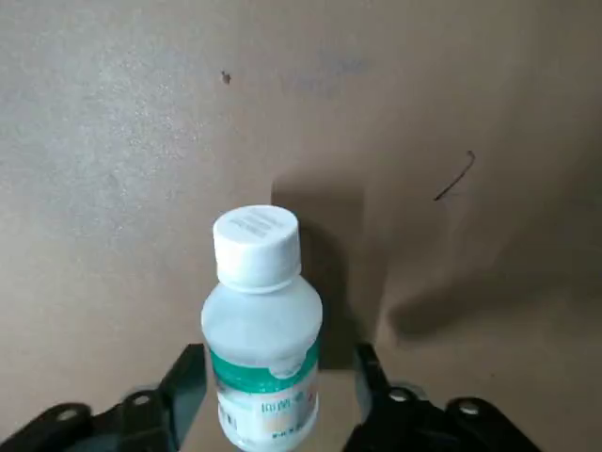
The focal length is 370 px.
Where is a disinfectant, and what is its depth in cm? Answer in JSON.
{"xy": [261, 313], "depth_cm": 12.3}
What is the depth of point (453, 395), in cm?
17.4
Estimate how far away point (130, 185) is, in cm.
14.9
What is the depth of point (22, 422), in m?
0.264
